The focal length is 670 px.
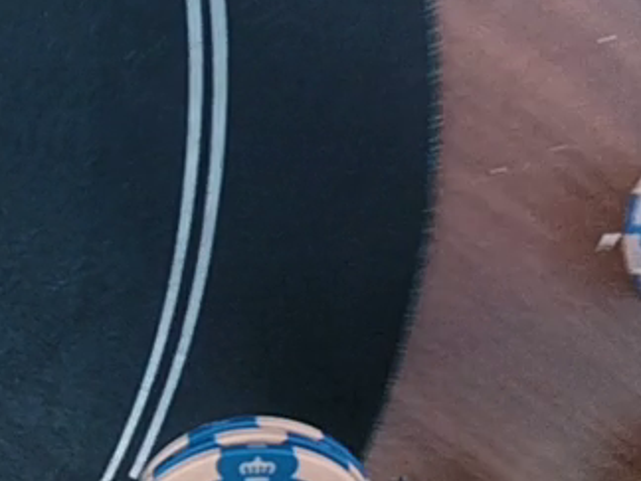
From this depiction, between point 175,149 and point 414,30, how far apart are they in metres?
0.057

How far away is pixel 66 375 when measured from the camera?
133 millimetres

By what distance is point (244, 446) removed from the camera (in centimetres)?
9.0

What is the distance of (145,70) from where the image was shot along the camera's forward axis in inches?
5.09

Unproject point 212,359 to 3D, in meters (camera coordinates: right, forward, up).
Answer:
(-0.022, 0.139, -0.025)

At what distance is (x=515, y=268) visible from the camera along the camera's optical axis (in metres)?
0.152

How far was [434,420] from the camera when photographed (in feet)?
0.500

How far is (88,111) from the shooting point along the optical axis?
128 mm

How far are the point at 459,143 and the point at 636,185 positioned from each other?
0.166 feet

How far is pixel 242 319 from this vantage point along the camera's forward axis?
0.456 feet

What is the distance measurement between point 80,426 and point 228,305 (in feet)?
0.138

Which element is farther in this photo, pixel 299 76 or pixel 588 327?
pixel 588 327

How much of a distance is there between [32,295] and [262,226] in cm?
5.0

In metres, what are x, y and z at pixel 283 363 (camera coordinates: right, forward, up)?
(-0.008, 0.142, -0.026)

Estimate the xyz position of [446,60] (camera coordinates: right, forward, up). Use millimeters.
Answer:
(28, 143, 39)

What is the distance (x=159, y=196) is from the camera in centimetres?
13.3

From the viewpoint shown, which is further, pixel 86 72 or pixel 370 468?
pixel 370 468

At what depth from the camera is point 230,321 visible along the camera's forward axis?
0.138 meters

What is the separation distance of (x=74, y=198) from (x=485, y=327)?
0.312 ft

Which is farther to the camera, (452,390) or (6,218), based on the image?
(452,390)

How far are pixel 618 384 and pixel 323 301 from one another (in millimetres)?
84
